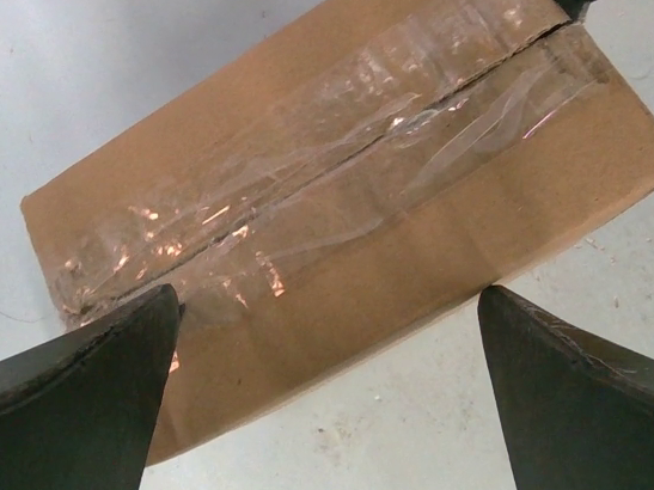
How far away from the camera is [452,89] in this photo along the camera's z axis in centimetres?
13.8

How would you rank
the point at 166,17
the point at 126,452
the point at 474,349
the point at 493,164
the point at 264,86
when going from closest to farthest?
1. the point at 126,452
2. the point at 493,164
3. the point at 264,86
4. the point at 474,349
5. the point at 166,17

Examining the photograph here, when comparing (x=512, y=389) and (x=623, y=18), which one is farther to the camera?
(x=623, y=18)

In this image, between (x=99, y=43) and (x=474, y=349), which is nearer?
(x=474, y=349)

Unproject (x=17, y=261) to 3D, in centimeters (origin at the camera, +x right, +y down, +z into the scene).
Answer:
(-19.2, 1.0, 32.0)

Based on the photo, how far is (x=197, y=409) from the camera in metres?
0.147

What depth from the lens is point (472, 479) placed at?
0.235 metres

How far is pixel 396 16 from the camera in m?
0.149

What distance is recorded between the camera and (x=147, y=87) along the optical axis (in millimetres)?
311

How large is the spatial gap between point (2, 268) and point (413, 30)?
0.978 feet

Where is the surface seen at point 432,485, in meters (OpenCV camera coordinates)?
(0.049, 0.112, 0.239)

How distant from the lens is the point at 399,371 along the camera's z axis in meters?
0.250

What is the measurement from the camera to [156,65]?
0.312 metres

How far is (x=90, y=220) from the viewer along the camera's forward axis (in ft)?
0.527

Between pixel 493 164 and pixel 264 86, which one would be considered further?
pixel 264 86

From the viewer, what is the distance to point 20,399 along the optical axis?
0.077 metres

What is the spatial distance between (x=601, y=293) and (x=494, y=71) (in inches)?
5.55

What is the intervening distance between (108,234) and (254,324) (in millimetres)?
54

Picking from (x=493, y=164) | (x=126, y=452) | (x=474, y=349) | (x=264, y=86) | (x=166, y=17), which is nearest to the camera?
(x=126, y=452)

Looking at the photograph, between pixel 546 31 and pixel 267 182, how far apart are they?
8.6cm

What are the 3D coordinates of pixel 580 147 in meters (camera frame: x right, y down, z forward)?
(0.065, -0.025, 0.130)
